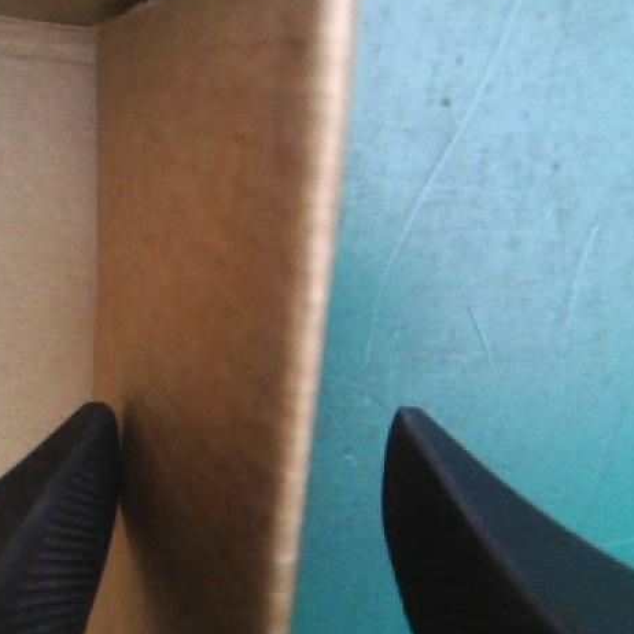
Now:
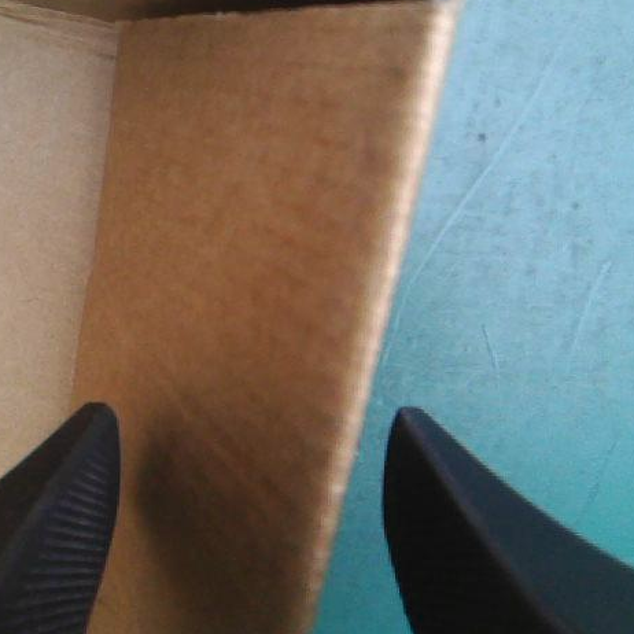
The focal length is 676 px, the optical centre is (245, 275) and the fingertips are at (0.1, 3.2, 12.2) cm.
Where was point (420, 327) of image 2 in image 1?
[402, 316]
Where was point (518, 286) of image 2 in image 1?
[501, 260]
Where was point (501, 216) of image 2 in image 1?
[476, 186]
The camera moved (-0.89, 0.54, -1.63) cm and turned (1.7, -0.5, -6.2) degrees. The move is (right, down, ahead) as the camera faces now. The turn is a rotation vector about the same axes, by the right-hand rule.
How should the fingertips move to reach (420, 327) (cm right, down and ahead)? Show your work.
In image 1: (402, 316)
Lens distortion: small
Corrected for the turn = (402, 316) rotated by (-1.7, 0.5, 6.2) degrees = (402, 353)
Shift in y = 353 - 327 = 26 px
Pixels from centre = 353 - 275 = 78 px
Depth = (focal length · move down - pixels from centre · move ahead) / shift = (676 · 0.54 - 78 · (-1.63)) / 26 = (365.04 - (-127.14)) / 26 = 492.18 / 26 = 18.9 cm
Right of the camera = (x - centre x) · depth / focal length = (420 - 245) · 18.9 / 676 = 4.9 cm
Down from the camera = (y - centre y) · depth / focal length = (327 - 275) · 18.9 / 676 = 1.5 cm
From the fingertips = (right, down, depth) - fingertips = (4.9, 1.5, 18.9) - (0.1, 3.2, 12.2) = (4.8, -1.7, 6.7) cm
Is that point where the fingertips would close? no
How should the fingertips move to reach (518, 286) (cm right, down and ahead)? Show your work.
In image 1: (501, 260)
Lens distortion: small
Corrected for the turn = (501, 260) rotated by (-1.7, 0.5, 6.2) degrees = (507, 308)
Shift in y = 308 - 286 = 22 px
Pixels from centre = 308 - 275 = 33 px
Depth = (focal length · move down - pixels from centre · move ahead) / shift = (676 · 0.54 - 33 · (-1.63)) / 22 = (365.04 - (-53.79)) / 22 = 418.83 / 22 = 19.0 cm
Right of the camera = (x - centre x) · depth / focal length = (518 - 245) · 19.0 / 676 = 7.7 cm
Down from the camera = (y - centre y) · depth / focal length = (286 - 275) · 19.0 / 676 = 0.3 cm
From the fingertips = (right, down, depth) - fingertips = (7.7, 0.3, 19.0) - (0.1, 3.2, 12.2) = (7.6, -2.9, 6.8) cm
Is that point where the fingertips would close? no
